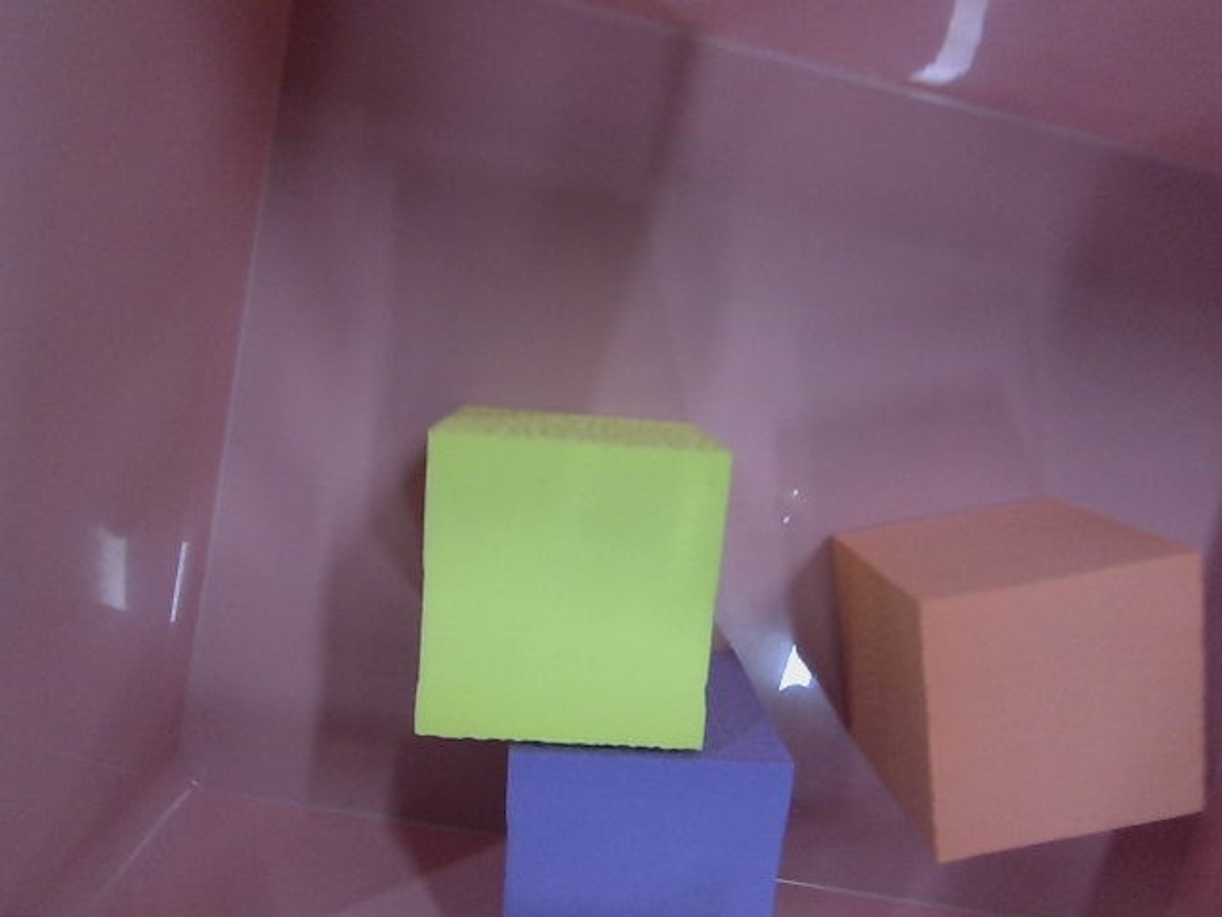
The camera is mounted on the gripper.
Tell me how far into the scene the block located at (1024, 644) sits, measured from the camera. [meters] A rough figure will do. About 0.19 meters from the camera.
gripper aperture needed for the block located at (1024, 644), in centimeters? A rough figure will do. I'd estimate 9 centimeters.
